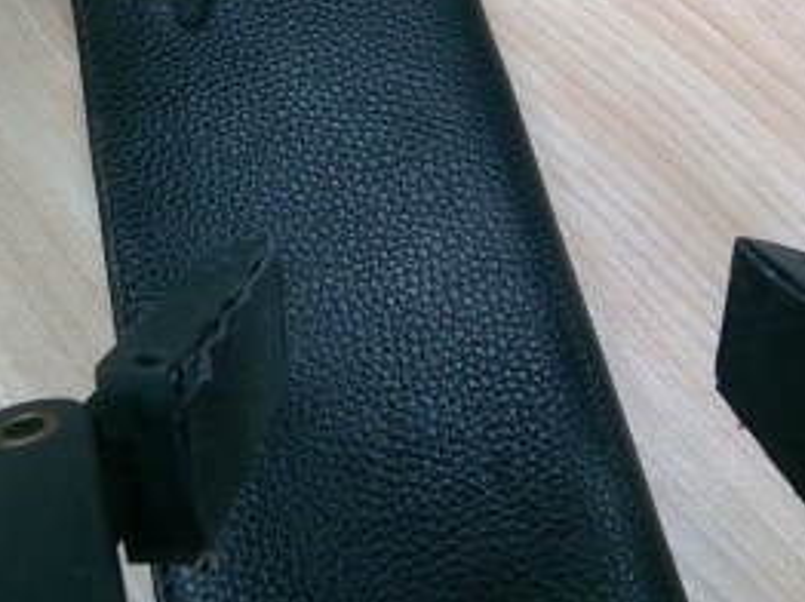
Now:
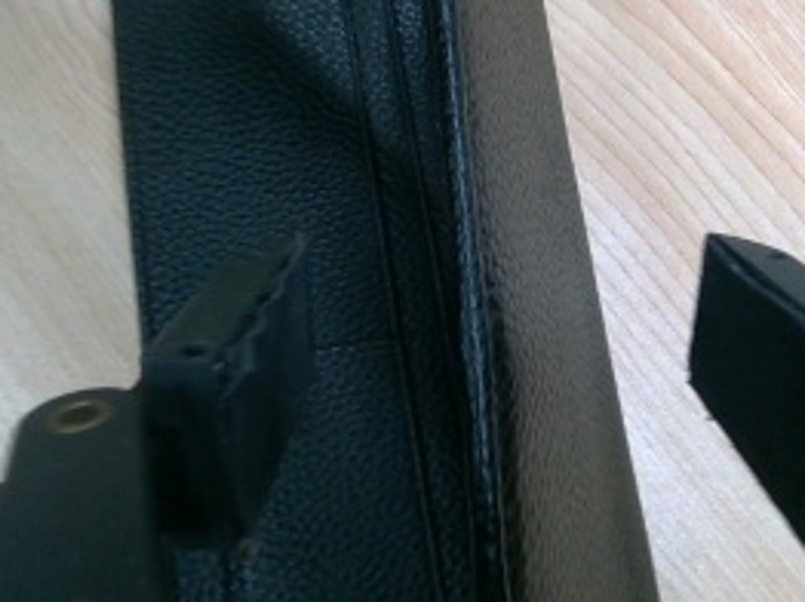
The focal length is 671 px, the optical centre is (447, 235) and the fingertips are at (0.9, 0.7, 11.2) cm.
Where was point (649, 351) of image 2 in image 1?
[670, 304]
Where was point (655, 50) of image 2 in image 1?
[644, 16]
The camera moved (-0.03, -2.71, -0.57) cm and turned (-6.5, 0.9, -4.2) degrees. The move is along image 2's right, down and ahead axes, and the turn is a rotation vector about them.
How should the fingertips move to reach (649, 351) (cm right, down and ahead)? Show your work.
In image 1: (670, 304)
Lens distortion: small
Corrected for the turn = (670, 304) rotated by (6.5, -0.9, 4.2) degrees = (654, 243)
Parallax in y = 243 − 351 = -108 px
Pixels from centre = 243 − 235 = 8 px
Depth = (focal length × move down − pixels from centre × move ahead) / parallax = (671 × (-2.71) − 8 × (-0.57)) / (-108) = (-1818.41 − (-4.56)) / (-108) = -1813.85 / (-108) = 16.8 cm
Right of the camera = (x − centre x) × depth / focal length = (649 − 447) × 16.8 / 671 = 5.1 cm
Down from the camera = (y − centre y) × depth / focal length = (351 − 235) × 16.8 / 671 = 2.9 cm
Offset = (right, down, depth) − fingertips = (5.1, 2.9, 16.8) − (0.9, 0.7, 11.2) = (4.2, 2.2, 5.6) cm
If I closed now, would that point be between the fingertips? no
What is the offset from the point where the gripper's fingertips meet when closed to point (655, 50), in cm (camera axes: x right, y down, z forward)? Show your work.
In image 1: (644, 16)
Lens distortion: small
Corrected for the turn = (644, 16) rotated by (6.5, -0.9, 4.2) degrees = (660, -55)
Parallax in y = -55 − 50 = -105 px
Pixels from centre = -55 − 235 = -290 px
Depth = (focal length × move down − pixels from centre × move ahead) / parallax = (671 × (-2.71) − (-290) × (-0.57)) / (-105) = (-1818.41 − 165.3) / (-105) = -1983.71 / (-105) = 18.9 cm
Right of the camera = (x − centre x) × depth / focal length = (655 − 447) × 18.9 / 671 = 5.9 cm
Down from the camera = (y − centre y) × depth / focal length = (50 − 235) × 18.9 / 671 = -5.2 cm
Offset = (right, down, depth) − fingertips = (5.9, -5.2, 18.9) − (0.9, 0.7, 11.2) = (5.0, -5.9, 7.7) cm
If I closed now, would that point be between the fingertips? no
